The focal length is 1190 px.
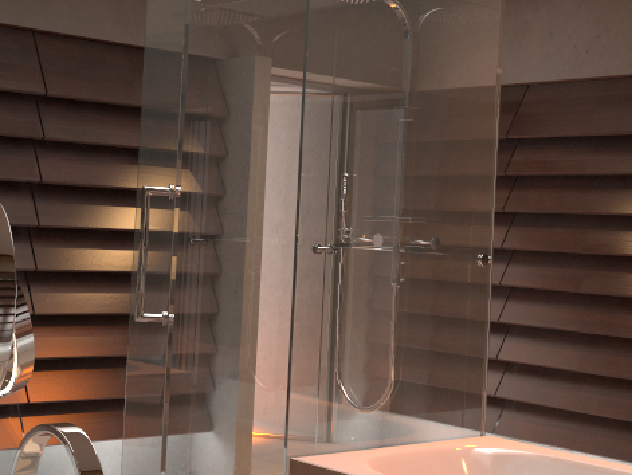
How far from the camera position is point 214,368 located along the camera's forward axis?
450 centimetres

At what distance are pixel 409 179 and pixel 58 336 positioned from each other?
2072 millimetres

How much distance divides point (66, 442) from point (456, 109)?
298 centimetres

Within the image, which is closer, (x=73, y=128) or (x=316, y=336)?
(x=316, y=336)

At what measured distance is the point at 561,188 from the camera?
5905mm

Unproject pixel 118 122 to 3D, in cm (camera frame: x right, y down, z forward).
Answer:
(-90, -52, 542)

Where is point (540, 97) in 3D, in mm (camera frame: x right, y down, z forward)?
(1152, -721, 6092)

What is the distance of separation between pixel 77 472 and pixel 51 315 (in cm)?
418

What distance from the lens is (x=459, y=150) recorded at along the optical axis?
13.3 feet

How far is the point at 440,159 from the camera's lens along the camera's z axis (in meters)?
3.99

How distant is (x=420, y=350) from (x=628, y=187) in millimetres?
2099

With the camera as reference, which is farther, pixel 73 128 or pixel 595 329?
pixel 595 329

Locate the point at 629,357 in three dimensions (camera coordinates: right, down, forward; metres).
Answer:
(1.46, 0.56, 5.56)

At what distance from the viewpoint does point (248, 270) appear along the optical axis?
4.59m

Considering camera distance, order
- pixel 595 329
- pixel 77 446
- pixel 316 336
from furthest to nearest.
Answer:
pixel 595 329 → pixel 316 336 → pixel 77 446

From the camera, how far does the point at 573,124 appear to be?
5.82 m

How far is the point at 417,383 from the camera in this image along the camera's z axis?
3955 mm

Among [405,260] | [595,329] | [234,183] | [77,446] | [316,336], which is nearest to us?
[77,446]

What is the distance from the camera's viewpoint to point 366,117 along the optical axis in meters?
3.76

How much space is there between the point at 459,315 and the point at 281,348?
910 mm

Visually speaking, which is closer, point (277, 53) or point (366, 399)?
point (366, 399)

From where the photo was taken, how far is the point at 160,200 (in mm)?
3692

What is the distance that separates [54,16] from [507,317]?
2.68m
